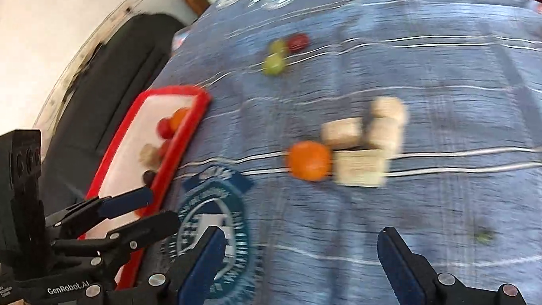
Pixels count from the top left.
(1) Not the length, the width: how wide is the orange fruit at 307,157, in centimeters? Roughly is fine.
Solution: ~4 centimeters
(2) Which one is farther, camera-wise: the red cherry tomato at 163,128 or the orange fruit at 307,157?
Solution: The red cherry tomato
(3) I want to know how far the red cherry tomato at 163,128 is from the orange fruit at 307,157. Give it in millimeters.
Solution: ~225 millimeters
